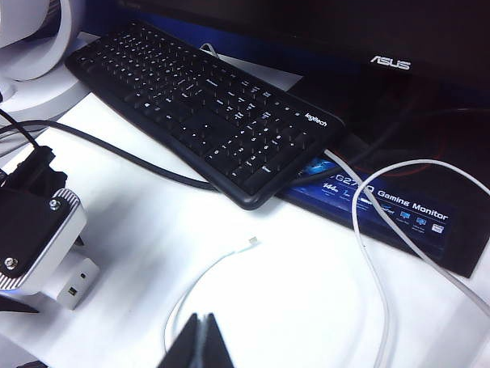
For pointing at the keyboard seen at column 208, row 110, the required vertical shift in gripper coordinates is down.
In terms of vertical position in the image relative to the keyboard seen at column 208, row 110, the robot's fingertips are further down.
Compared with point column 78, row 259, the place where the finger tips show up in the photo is lower.
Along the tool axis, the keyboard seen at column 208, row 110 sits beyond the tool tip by 361 mm.
